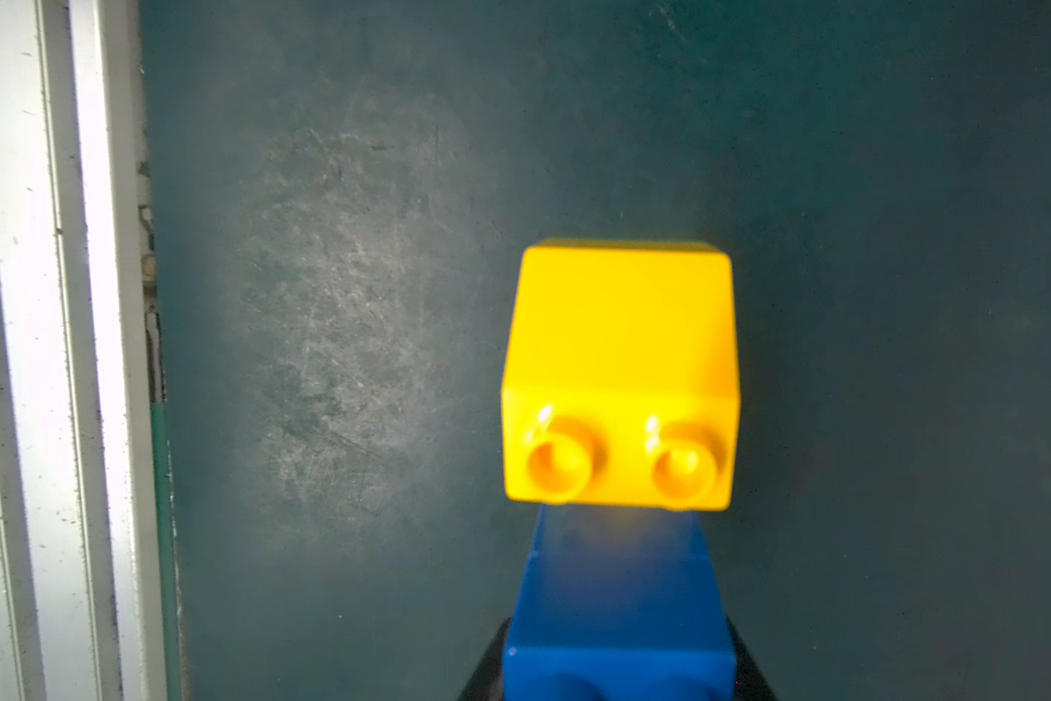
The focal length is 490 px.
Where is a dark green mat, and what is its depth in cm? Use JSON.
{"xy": [991, 315], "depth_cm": 21.4}
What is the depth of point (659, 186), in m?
0.192
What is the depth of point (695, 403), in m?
0.078
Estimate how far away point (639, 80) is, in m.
0.184
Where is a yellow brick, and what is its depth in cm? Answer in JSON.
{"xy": [619, 369], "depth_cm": 8.0}
